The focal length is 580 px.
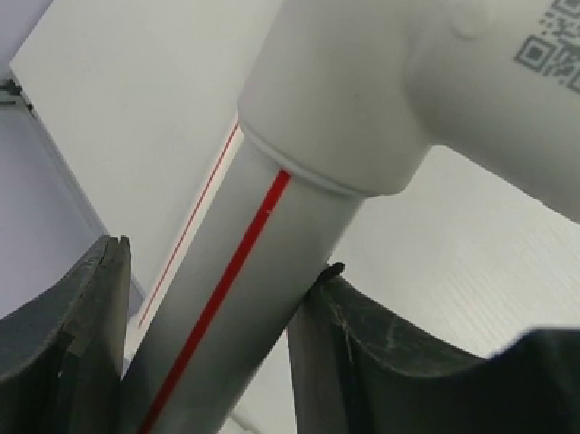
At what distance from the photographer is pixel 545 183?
0.098 m

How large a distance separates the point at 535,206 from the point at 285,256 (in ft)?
1.258

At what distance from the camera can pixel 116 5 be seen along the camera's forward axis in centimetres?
57.8

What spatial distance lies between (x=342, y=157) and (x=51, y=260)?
0.605 m

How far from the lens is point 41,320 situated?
0.276 feet

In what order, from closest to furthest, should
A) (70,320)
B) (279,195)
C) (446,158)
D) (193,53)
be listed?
(70,320) < (279,195) < (446,158) < (193,53)

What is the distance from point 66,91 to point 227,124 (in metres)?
0.222

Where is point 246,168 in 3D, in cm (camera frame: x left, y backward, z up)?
(0.8, -10.8, 0.9)

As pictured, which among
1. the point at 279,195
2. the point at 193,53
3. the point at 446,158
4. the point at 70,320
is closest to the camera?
the point at 70,320

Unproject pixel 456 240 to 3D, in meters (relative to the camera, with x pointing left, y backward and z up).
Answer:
(-0.131, -0.476, -0.018)

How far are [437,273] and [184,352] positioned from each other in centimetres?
40.0

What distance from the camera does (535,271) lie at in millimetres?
457

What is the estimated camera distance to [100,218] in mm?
643

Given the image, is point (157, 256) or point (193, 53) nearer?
point (157, 256)

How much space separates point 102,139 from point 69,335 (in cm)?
57.5

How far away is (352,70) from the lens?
0.098 metres

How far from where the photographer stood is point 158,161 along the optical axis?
591 millimetres

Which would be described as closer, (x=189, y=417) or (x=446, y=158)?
(x=189, y=417)

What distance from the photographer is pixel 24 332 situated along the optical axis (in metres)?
0.080

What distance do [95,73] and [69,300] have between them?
571mm

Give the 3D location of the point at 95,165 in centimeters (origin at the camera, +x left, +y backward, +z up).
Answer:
(22.1, -63.1, 5.8)

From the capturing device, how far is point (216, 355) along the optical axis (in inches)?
4.53
